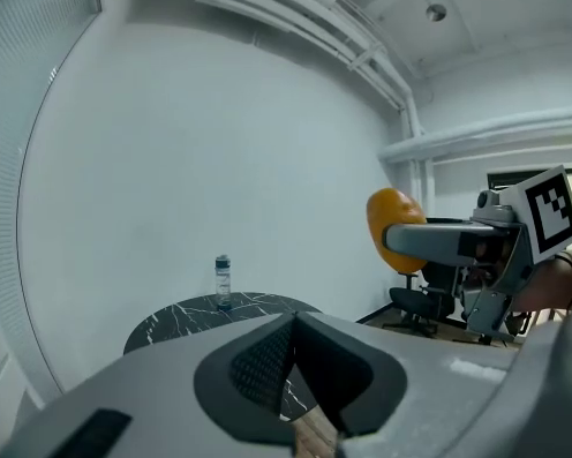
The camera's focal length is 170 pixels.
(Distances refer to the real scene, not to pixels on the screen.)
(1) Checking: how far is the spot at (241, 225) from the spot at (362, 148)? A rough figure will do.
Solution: 153 centimeters
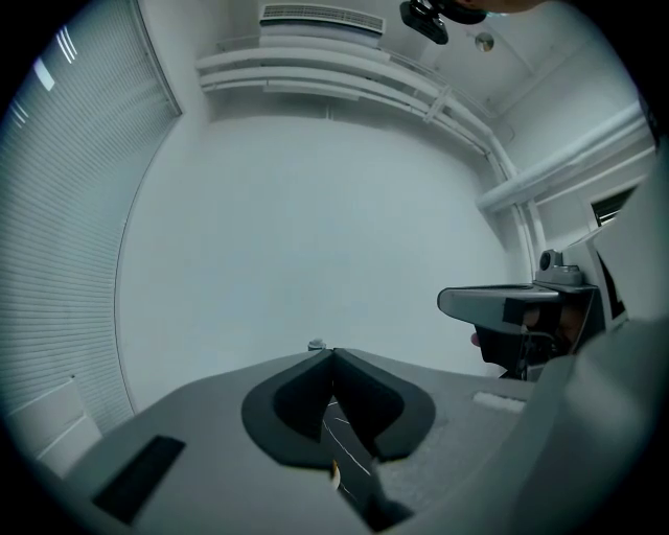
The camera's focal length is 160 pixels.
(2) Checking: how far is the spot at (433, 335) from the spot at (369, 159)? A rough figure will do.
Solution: 140 centimeters
